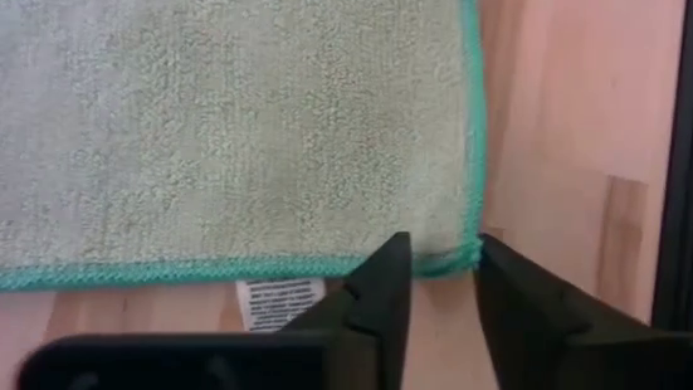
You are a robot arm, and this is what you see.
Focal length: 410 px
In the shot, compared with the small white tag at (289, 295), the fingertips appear higher.
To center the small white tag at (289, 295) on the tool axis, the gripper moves 4.9cm left and 2.7cm down.
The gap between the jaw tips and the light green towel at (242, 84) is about 8.7cm.
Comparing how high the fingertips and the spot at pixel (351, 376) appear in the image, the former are higher.
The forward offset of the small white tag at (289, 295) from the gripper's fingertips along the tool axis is 1.8cm.
